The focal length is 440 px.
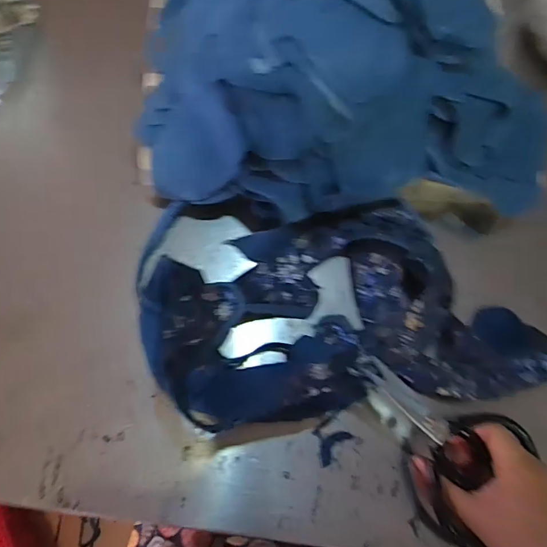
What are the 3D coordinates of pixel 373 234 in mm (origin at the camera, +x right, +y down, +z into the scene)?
(102, -42, 489)

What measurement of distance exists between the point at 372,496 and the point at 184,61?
0.471m

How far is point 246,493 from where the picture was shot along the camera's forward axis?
0.404 meters

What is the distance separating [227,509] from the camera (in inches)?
15.58

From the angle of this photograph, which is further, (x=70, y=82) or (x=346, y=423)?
(x=70, y=82)

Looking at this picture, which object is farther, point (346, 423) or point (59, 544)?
point (59, 544)

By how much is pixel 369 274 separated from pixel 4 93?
0.478m

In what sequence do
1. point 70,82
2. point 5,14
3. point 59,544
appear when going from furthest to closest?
point 59,544 > point 70,82 > point 5,14

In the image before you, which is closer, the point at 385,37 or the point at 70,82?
the point at 385,37

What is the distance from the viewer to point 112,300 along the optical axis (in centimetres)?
42.0

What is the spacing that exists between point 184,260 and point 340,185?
180mm

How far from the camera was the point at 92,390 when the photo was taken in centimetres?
39.7

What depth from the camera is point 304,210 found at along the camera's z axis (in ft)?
1.523

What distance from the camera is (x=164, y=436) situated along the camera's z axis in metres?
0.396

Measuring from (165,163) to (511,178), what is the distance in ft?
1.245

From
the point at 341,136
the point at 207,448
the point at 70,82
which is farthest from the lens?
the point at 70,82

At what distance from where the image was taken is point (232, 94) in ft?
1.366

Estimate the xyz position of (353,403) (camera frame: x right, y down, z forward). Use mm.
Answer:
(74, 126, 448)

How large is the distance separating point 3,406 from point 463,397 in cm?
44.0

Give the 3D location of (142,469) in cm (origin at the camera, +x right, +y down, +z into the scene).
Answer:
(-12.1, 17.8, 38.9)

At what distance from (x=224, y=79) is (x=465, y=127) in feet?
0.804

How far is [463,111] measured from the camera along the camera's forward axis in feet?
1.515

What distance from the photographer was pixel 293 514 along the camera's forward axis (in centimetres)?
40.9
